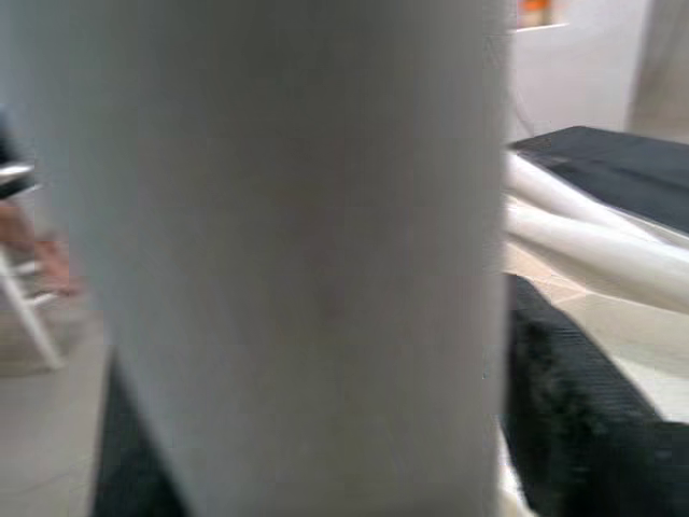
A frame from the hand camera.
The estimated depth of point <387, 394> from the camera is 0.06 m.
Of the two, point <670, 143> and point <521, 295>, the farther is point <670, 143>.
Point <319, 406> is at a depth of 0.06 m.
In camera coordinates, point <568, 432> has a depth of 0.06 m.
Measured point to point, point <106, 204> and point <387, 394> are 0.04 m apart.
As the crow flies, point <137, 143> to point <670, 143> is 0.77 m.
